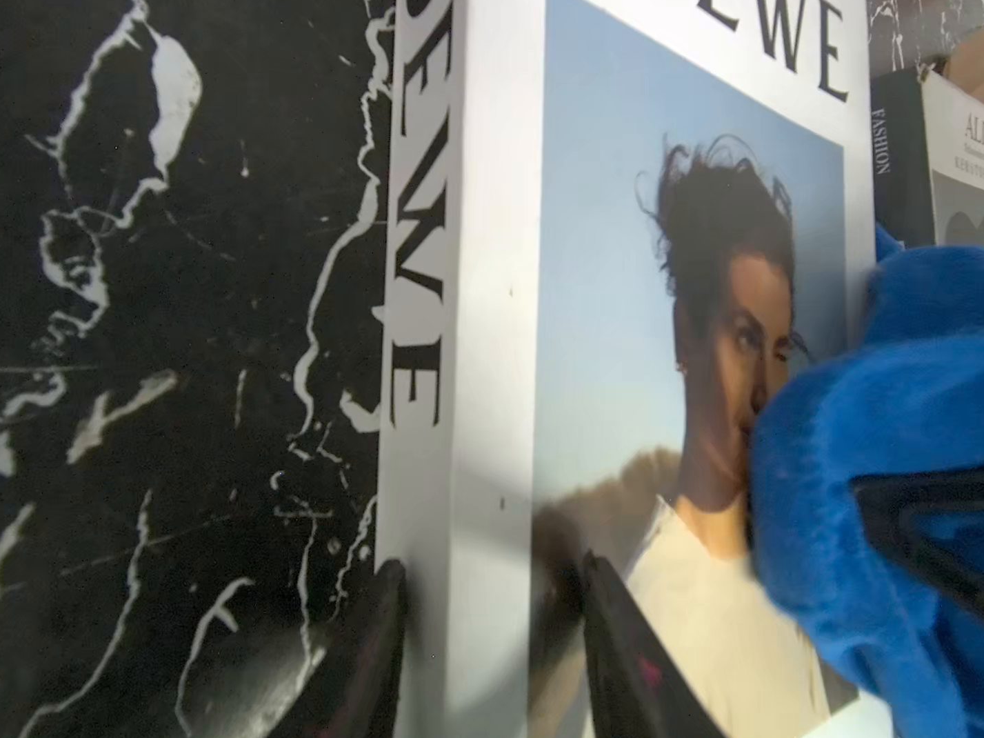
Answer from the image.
| forward TCP travel left to the white LOEWE book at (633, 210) | 5 centimetres |
| forward TCP travel left to the blue cloth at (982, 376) | 3 centimetres |
| sideways and up-down fingertip shift to the white LOEWE book | 3 centimetres right, 6 centimetres up |
| gripper aim correction toward the blue cloth | 12 centimetres right, 3 centimetres up |
